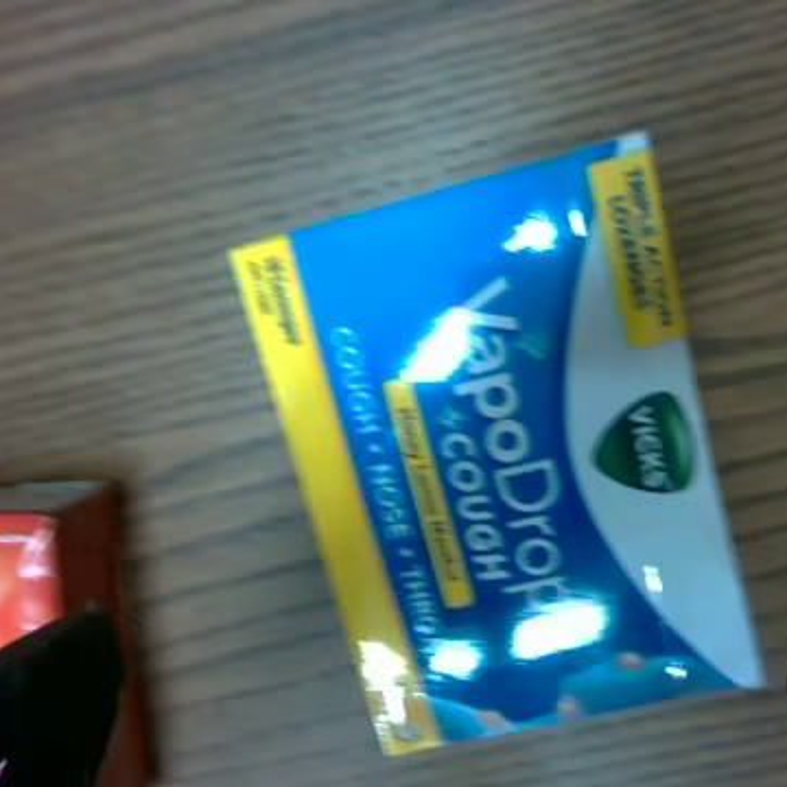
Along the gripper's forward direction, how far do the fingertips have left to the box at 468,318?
5.4 centimeters
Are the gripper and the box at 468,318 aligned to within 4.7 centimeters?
yes
